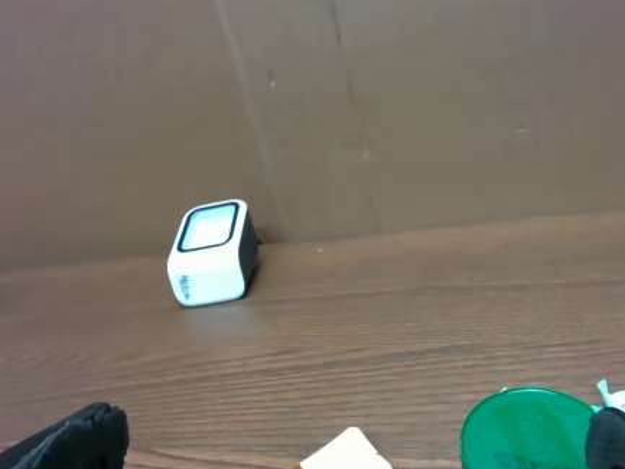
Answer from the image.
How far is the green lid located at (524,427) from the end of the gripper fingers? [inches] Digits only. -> 5.5
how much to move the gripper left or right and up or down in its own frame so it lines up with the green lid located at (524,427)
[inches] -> right 2.8, down 3.3
